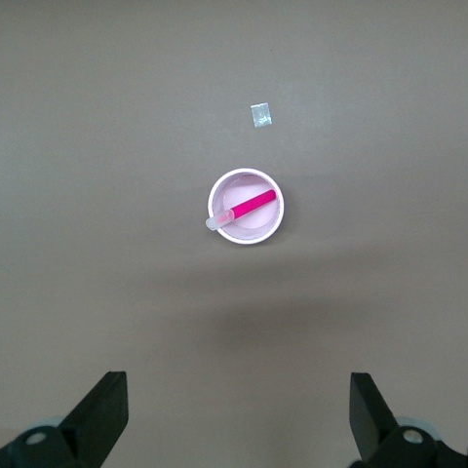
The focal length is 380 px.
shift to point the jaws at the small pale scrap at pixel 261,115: 0.6 cm right, 19.9 cm up
